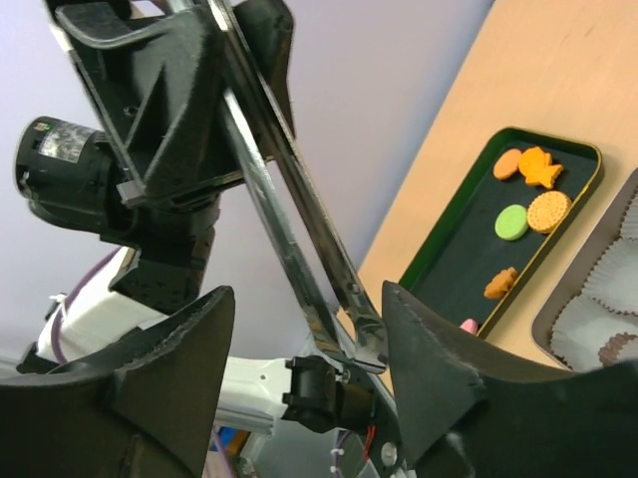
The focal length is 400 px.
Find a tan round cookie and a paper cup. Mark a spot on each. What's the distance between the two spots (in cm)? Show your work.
Tan round cookie: pixel (548, 209), depth ≈ 42.3 cm
Paper cup: pixel (585, 326), depth ≈ 33.8 cm
Difference in the image plane ≈ 10.9 cm
Depth difference = 42.3 - 33.8 = 8.5 cm
Distance = √(difference in the image plane² + depth difference²) = √(10.9² + 8.5²) = 13.8 cm
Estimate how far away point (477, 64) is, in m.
0.67
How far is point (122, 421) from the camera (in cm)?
6.5
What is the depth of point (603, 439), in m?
0.04
